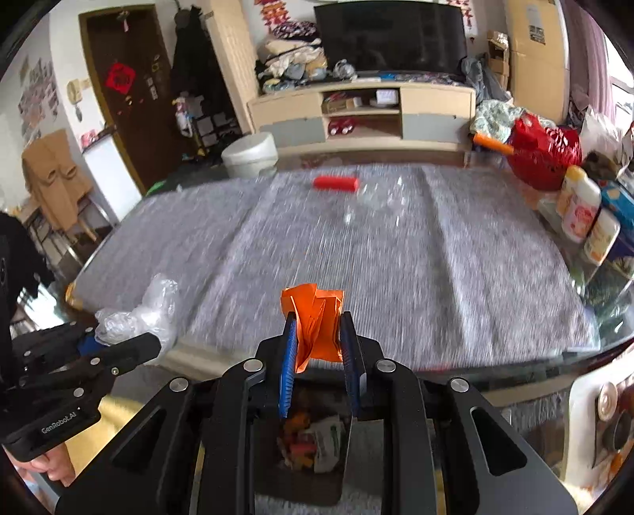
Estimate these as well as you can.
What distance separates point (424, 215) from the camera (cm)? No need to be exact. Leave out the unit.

34

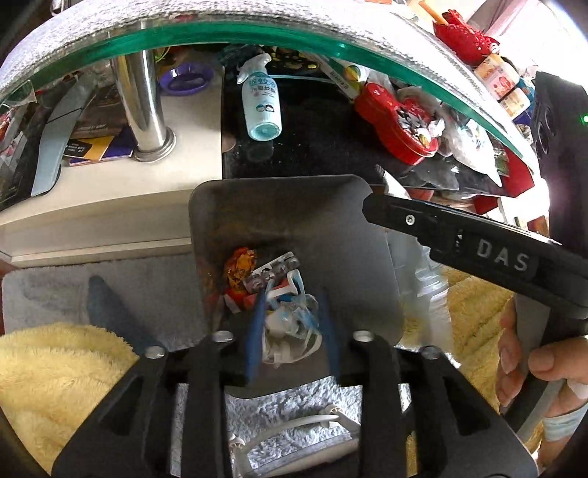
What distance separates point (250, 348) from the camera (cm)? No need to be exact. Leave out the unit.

8

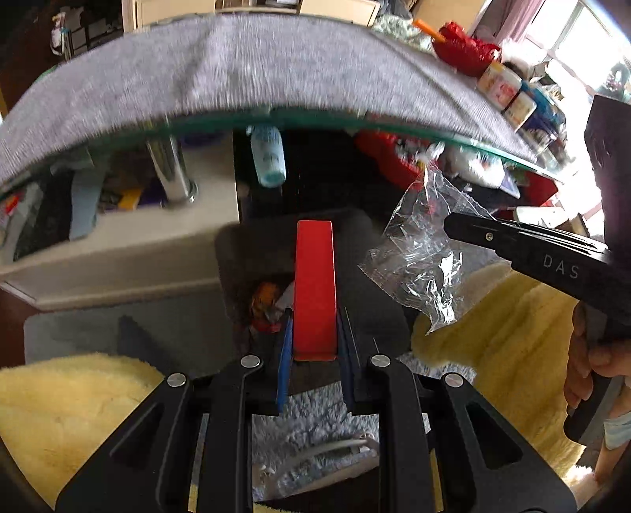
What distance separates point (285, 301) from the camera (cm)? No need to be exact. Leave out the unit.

24

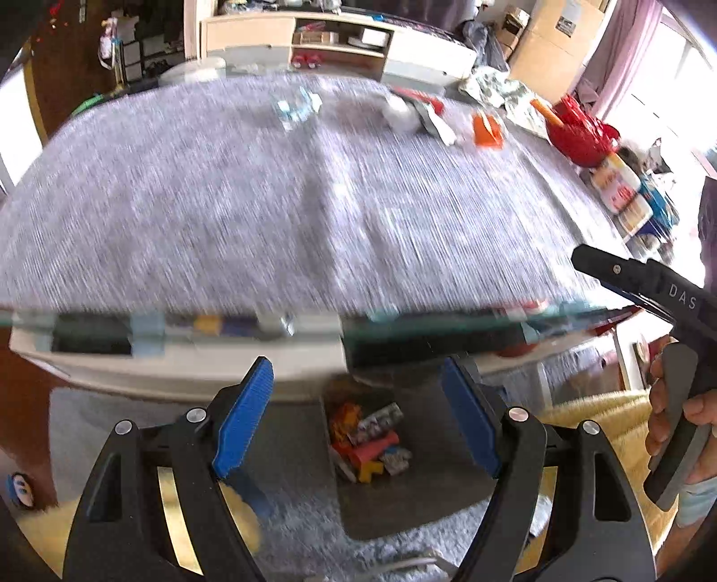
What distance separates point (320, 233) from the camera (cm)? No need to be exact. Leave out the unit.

17

